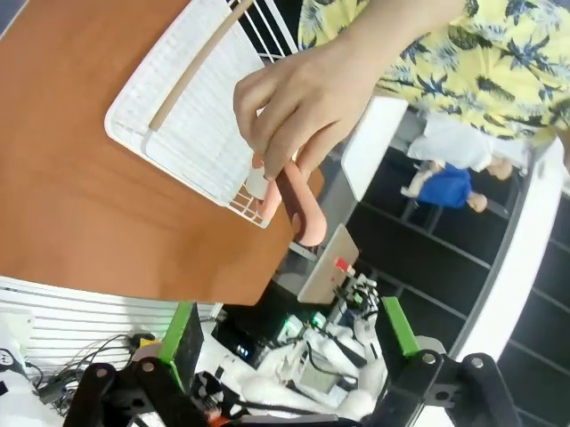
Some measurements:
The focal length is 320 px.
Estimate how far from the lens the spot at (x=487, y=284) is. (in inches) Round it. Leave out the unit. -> 147
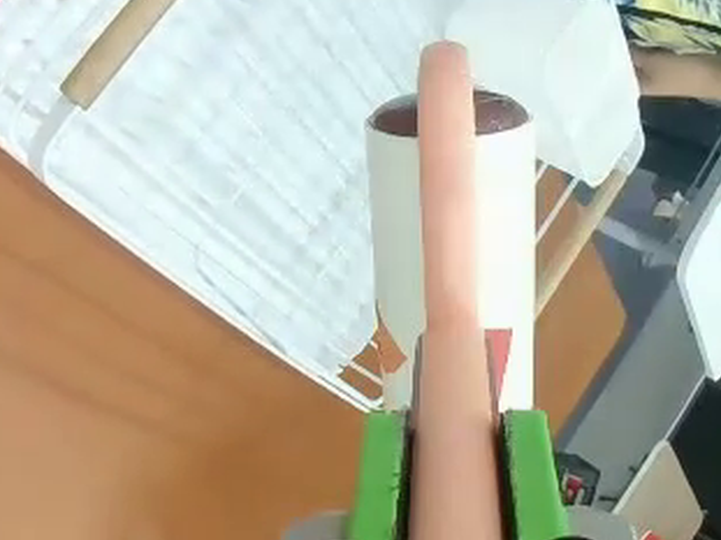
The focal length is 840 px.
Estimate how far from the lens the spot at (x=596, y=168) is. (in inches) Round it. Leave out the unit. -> 24
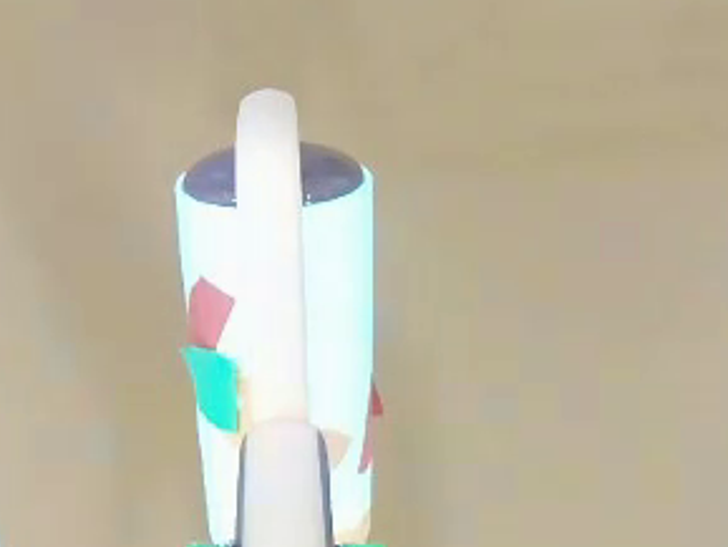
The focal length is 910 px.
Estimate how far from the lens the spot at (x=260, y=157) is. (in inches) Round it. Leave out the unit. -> 6
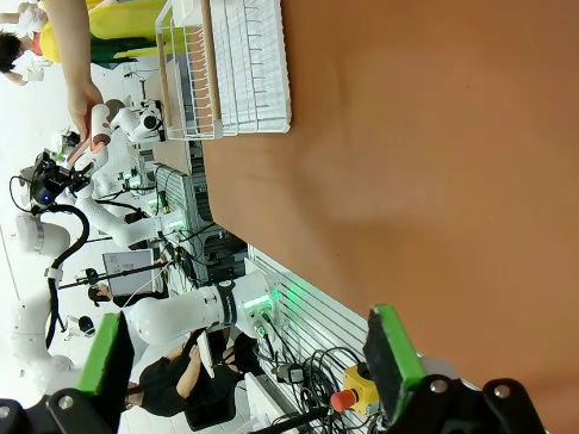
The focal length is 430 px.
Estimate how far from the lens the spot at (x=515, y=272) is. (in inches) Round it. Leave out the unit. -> 15
